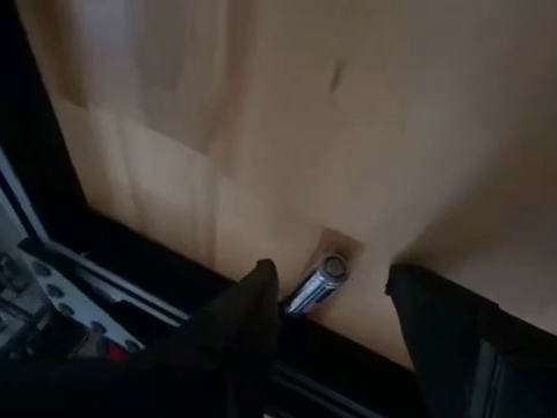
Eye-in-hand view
Operator: What's the distance to the spot at [255, 155] from the camera position (meters)? Digits only.
Robot: 0.092
Operator: Which is the more faraway one, the battery @ [318, 285] or the spot at [53, 369]?
Robot: battery @ [318, 285]
Operator: How far back from the lens is the spot at [445, 364] (meters)? Digits only.
Robot: 0.074
Operator: What's the range from the camera to the spot at [418, 34] (meters)? Digits only.
Robot: 0.058
Operator: Between the spot at [384, 107] and the battery @ [318, 285], how far is it (meters)? Digits only.
Robot: 0.060
Operator: How far is the spot at [315, 19] from where the picture was taken (meters)? Digits only.
Robot: 0.063
